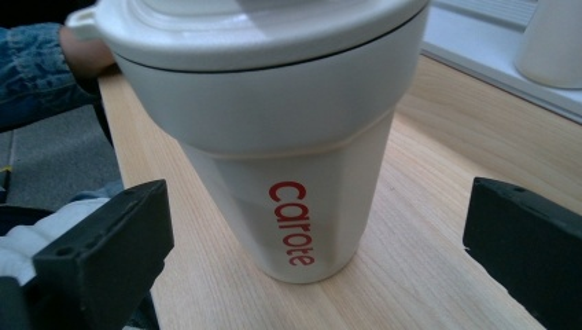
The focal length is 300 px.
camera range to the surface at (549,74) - 22.2 cm
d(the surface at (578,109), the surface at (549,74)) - 3.2 cm
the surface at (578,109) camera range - 21.7 cm
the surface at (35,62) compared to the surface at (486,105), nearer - the surface at (486,105)
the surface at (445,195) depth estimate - 19.2 cm
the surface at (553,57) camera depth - 21.4 cm
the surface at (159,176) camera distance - 22.9 cm
